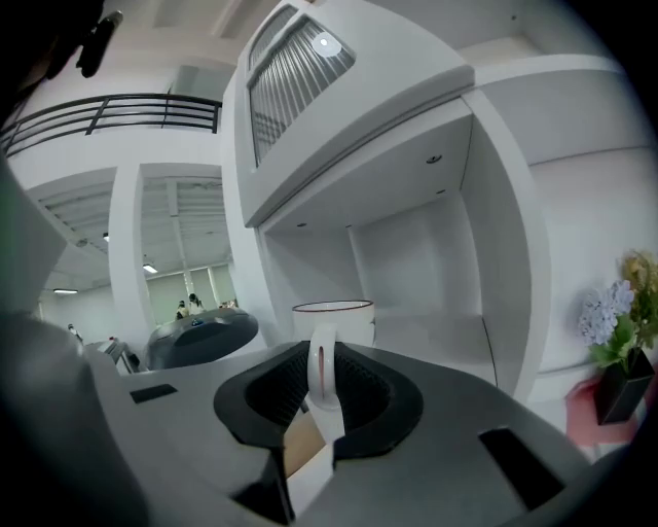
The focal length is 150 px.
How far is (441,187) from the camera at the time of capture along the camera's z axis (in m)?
0.177

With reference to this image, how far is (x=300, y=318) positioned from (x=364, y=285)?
30.3cm

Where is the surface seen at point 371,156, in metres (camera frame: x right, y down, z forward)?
(0.032, -0.078, 0.099)

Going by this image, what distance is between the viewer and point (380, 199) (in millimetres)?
193

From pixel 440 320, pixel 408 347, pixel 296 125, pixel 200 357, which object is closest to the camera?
pixel 296 125

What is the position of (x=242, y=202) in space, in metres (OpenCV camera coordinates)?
(-0.137, -0.097, 0.221)

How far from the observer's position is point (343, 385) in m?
0.084

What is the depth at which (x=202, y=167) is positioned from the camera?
1100 mm

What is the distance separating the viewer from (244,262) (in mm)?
1024

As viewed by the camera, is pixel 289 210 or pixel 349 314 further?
pixel 289 210

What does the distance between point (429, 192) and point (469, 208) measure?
0.273ft

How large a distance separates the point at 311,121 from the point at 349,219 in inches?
6.82

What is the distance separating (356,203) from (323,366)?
0.180 meters

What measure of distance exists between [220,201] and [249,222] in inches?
99.10

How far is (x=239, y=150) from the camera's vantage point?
0.215m

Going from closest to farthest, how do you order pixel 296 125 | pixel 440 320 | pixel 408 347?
pixel 296 125 < pixel 440 320 < pixel 408 347

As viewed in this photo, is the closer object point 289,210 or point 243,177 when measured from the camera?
point 289,210

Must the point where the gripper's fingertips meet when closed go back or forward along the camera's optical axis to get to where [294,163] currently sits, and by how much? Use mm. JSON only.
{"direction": "forward", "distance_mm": 21}

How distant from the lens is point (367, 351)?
0.087m

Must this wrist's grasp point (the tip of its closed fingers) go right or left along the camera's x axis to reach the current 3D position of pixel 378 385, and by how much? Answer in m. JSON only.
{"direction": "right", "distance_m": 0.032}

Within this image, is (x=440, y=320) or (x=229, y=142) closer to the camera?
(x=440, y=320)

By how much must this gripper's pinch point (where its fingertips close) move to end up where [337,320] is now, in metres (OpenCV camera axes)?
(0.014, -0.012, 0.001)

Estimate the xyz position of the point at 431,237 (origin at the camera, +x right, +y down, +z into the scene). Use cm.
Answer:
(20.2, -5.1, 27.0)

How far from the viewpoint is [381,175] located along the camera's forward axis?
127 millimetres

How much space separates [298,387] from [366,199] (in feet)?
0.654

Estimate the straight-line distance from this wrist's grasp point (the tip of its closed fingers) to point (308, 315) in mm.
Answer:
17

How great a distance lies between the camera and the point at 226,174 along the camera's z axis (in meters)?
1.114
